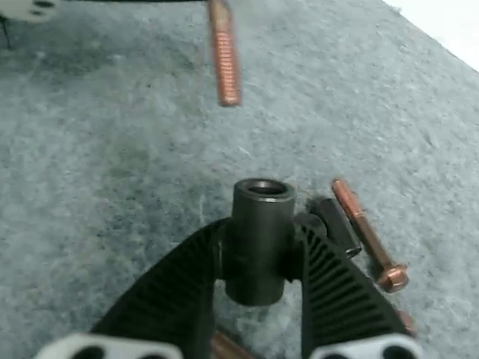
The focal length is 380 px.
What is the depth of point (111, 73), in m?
0.253
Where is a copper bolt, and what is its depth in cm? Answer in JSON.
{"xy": [393, 279], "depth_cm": 20.7}
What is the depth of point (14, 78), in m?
0.226
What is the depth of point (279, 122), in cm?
27.3
